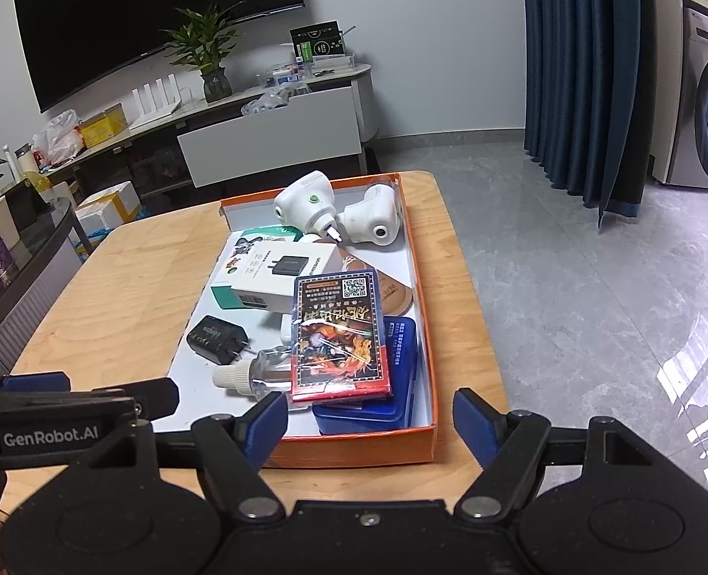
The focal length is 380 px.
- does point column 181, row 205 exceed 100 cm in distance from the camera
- yes
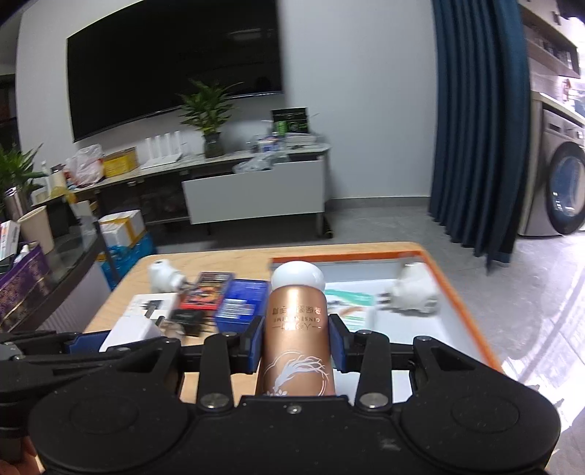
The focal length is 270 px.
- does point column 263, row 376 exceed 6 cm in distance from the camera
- yes
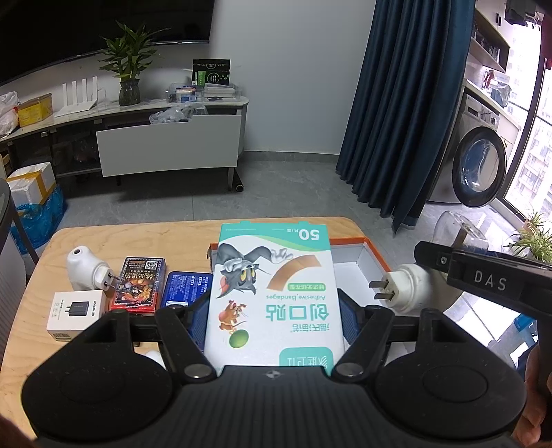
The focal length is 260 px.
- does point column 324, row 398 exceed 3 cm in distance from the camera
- yes
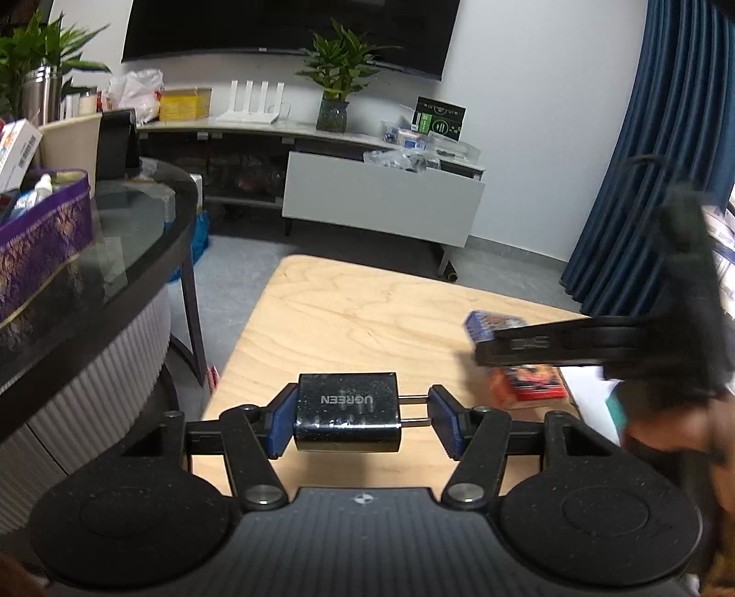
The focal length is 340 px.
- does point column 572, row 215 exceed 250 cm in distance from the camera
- no
